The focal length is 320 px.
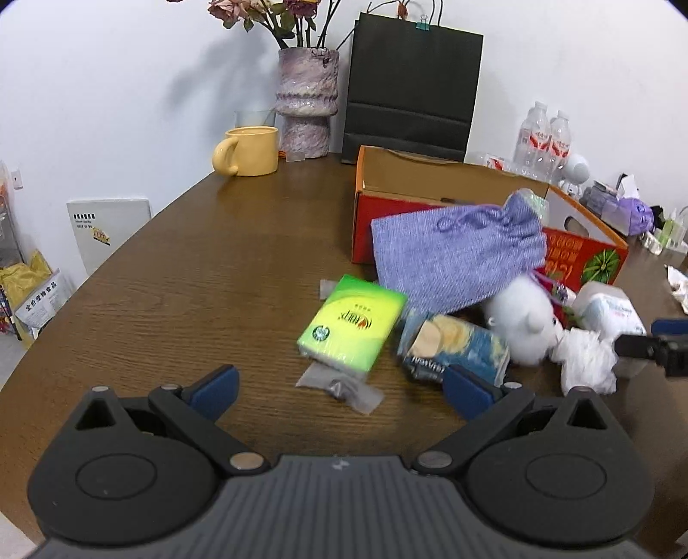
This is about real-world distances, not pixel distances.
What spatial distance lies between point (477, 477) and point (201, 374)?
18.2 centimetres

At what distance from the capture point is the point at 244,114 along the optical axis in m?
0.543

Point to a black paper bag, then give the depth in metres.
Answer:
[413,86], 0.529 metres

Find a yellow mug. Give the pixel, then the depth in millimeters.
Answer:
[250,151], 491 millimeters

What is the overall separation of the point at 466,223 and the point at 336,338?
13.6 cm

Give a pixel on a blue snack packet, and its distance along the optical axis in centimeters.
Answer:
(456, 348), 20.2 centimeters

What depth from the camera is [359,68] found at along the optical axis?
0.515m

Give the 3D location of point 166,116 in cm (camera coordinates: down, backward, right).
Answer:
(-46.2, -67.9, -47.2)

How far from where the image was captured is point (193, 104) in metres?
0.665

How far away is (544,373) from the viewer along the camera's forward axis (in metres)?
0.208

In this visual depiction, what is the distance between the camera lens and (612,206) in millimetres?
545

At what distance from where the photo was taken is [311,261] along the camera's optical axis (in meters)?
0.307

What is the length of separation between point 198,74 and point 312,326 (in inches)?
30.63

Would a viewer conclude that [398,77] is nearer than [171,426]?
No

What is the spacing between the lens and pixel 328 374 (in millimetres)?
192

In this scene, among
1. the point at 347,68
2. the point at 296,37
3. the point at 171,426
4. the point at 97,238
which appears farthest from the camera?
the point at 97,238

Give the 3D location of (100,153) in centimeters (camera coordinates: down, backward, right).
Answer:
(-42.4, -72.9, -76.0)

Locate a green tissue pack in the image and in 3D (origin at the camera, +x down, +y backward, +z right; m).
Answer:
(353, 327), at (0.025, -0.201, 0.007)

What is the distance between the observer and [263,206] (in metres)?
0.413

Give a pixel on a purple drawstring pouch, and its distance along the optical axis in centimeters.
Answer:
(456, 254), 22.2 centimeters

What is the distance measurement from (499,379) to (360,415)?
3.64 inches
